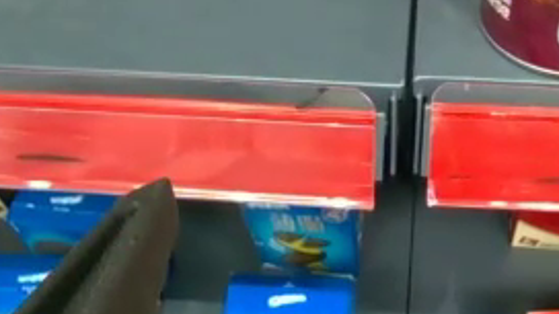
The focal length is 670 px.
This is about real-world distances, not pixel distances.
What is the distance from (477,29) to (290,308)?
28.4 centimetres

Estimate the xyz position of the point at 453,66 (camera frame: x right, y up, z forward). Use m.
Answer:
(0.062, 0.032, 0.235)

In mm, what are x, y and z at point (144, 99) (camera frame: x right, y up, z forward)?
(-47, 20, 258)

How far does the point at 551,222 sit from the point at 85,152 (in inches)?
16.85

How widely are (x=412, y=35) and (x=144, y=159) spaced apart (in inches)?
4.35

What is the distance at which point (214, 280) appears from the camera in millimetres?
627

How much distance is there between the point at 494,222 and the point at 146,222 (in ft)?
1.822

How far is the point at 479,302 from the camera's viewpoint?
0.571 metres

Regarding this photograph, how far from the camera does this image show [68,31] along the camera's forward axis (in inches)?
10.99

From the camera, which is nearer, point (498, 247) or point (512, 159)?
point (512, 159)

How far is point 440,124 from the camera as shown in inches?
8.99

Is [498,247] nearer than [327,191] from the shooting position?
No

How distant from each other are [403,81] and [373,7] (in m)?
0.039

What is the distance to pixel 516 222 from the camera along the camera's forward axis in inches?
22.57

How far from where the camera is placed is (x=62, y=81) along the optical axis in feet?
0.881

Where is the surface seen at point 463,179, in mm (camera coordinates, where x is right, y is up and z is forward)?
(66, -8, 235)

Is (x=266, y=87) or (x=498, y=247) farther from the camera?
(x=498, y=247)

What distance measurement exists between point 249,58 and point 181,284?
413mm

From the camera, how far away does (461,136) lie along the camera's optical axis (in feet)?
0.751

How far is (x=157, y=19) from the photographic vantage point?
10.84 inches

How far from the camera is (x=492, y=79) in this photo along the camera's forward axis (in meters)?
0.228
